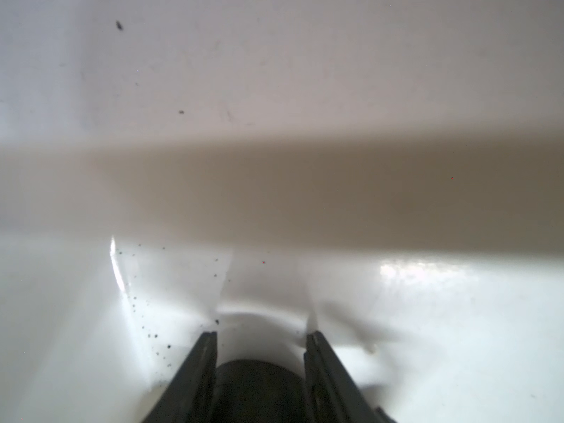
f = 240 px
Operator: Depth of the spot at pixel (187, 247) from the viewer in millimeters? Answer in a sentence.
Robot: The distance from the camera to the spot at pixel (187, 247) is 94 mm.
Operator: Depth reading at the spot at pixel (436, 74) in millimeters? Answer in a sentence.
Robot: Along the camera's viewing axis, the spot at pixel (436, 74) is 65 mm out.
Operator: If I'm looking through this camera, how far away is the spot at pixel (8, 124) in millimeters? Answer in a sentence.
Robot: The range from the camera to the spot at pixel (8, 124) is 84 mm.
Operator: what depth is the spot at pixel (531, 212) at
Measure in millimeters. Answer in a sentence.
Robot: The distance between the lens and the spot at pixel (531, 212) is 74 mm.
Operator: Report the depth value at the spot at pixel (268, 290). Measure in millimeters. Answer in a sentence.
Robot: Seen from the camera, the spot at pixel (268, 290) lies at a depth of 94 mm.
